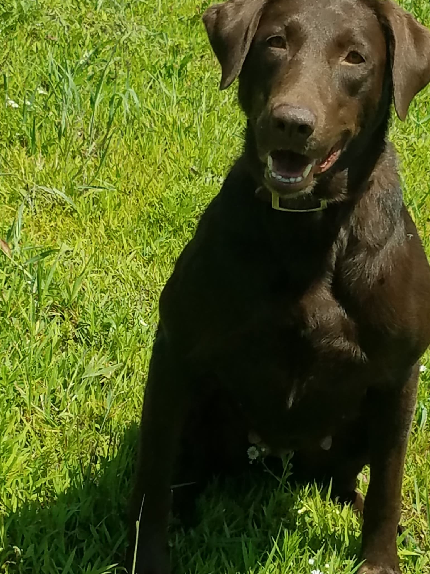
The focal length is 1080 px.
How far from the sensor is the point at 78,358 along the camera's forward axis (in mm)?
3430

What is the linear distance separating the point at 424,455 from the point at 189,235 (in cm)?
134

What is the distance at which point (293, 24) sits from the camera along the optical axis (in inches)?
105

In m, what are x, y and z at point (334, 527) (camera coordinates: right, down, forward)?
(0.34, 0.68, 3.03)

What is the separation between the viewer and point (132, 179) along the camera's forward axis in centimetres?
442

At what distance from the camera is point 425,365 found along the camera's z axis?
12.1ft

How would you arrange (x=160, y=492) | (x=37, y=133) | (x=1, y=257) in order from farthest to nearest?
1. (x=37, y=133)
2. (x=1, y=257)
3. (x=160, y=492)

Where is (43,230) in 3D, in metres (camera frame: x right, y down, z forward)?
(-0.64, -0.21, 4.08)

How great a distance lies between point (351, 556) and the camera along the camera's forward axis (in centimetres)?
295

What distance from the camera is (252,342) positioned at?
2594mm

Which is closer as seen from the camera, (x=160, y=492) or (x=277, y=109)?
(x=277, y=109)

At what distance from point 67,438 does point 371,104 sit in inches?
50.9

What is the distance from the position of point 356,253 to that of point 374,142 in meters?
0.30

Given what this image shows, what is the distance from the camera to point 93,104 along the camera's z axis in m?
4.55

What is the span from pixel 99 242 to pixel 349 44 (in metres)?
1.67

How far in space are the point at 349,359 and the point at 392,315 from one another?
0.48 ft

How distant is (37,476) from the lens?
2.97 metres

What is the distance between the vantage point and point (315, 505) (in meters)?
3.09

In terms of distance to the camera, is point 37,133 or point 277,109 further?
point 37,133

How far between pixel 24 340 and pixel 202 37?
100 inches

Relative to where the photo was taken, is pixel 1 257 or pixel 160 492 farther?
pixel 1 257

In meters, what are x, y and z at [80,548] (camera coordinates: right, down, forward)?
(-0.36, 0.70, 2.87)

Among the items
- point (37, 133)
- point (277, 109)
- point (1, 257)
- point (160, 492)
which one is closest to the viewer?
point (277, 109)
